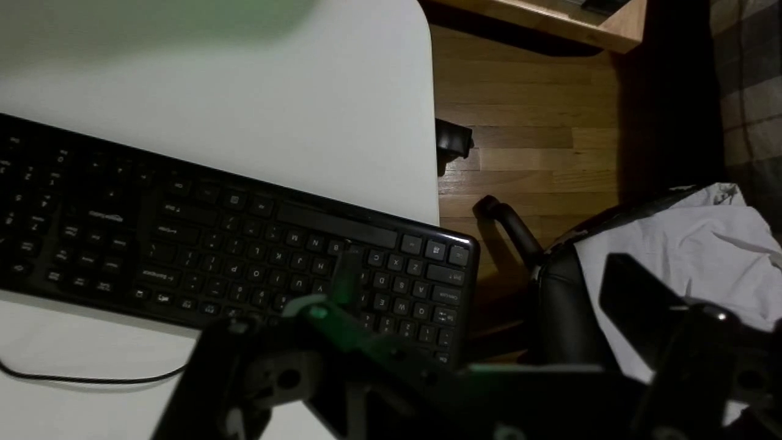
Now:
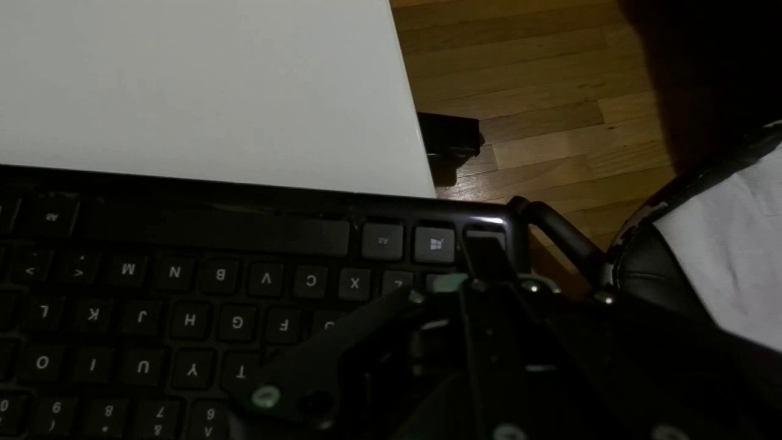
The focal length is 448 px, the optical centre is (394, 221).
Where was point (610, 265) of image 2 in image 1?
[538, 267]
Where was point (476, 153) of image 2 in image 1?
[465, 154]
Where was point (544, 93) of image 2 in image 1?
[530, 113]
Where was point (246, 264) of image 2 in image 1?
[347, 244]
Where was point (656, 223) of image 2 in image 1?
[575, 244]
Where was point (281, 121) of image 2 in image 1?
[369, 172]
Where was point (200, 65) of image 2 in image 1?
[332, 134]
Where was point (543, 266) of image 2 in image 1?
[497, 253]
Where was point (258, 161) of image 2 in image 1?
[355, 191]
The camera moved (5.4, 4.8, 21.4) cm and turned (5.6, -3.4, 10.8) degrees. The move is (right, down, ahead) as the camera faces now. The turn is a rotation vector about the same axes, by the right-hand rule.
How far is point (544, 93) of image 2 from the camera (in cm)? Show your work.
Same point in image 1: (530, 113)
Lens distortion: small
Without the rotation = (530, 113) rotated by (-5.6, 3.4, -10.8) degrees = (538, 131)
Parallax in y = 131 - 93 = 38 px
Pixels from centre = 131 - 221 = -90 px
Depth = (focal length × move down - pixels from centre × move ahead) / parallax = (448 × 4.8 - (-90) × 21.4) / 38 = (2150.4 - (-1926)) / 38 = 4076.4 / 38 = 107.3 cm
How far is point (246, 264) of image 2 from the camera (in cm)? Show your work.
Same point in image 1: (347, 244)
Lens distortion: small
Without the rotation = (347, 244) rotated by (-5.6, 3.4, -10.8) degrees = (383, 294)
Parallax in x = 383 - 246 = 137 px
Pixels from centre = 383 - 394 = -11 px
Depth = (focal length × move right - pixels from centre × move ahead) / parallax = (448 × 5.4 - (-11) × 21.4) / 137 = (2419.2 - (-235.4)) / 137 = 2654.6 / 137 = 19.4 cm
